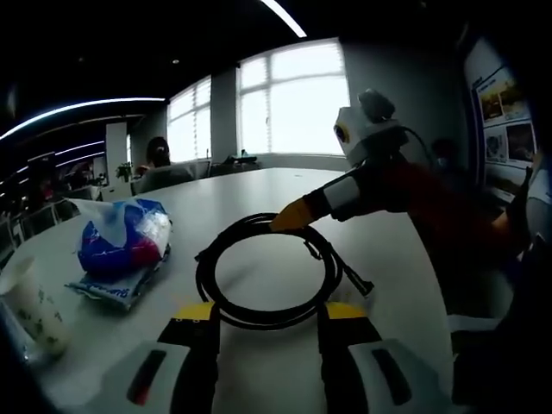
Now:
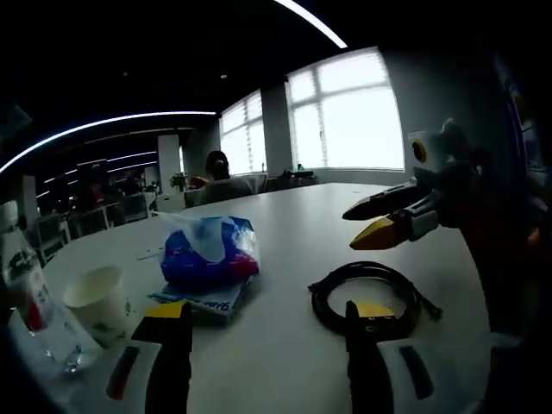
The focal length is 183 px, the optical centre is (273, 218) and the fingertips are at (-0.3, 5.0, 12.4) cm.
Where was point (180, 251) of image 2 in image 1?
[94, 239]
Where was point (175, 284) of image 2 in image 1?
[91, 273]
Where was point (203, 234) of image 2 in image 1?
[115, 219]
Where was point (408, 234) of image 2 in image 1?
[325, 209]
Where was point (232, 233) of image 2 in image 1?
[137, 216]
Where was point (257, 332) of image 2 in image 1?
[153, 320]
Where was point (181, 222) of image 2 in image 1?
[91, 207]
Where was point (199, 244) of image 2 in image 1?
[108, 230]
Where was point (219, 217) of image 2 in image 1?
[126, 200]
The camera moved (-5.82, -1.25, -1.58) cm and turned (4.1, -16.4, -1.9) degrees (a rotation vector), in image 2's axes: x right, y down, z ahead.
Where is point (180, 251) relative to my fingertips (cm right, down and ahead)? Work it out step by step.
In image 1: (94, 239)
Lens distortion: too large to triangulate
Depth by eye ≈ 22.4 cm
Right of the camera ≈ -12.7 cm
Down from the camera ≈ 4.5 cm
From the fingertips = (right, down, depth) - fingertips = (-12.7, 4.5, 22.4) - (-0.3, 5.0, 12.4) = (-12.4, -0.5, 10.0) cm
Between the fingers? no
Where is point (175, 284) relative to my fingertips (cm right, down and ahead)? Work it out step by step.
In image 1: (91, 273)
Lens distortion: too large to triangulate
Depth by eye ≈ 21.3 cm
Right of the camera ≈ -13.4 cm
Down from the camera ≈ 8.9 cm
From the fingertips = (right, down, depth) - fingertips = (-13.4, 8.9, 21.3) - (-0.3, 5.0, 12.4) = (-13.1, 3.9, 8.9) cm
Between the fingers? no
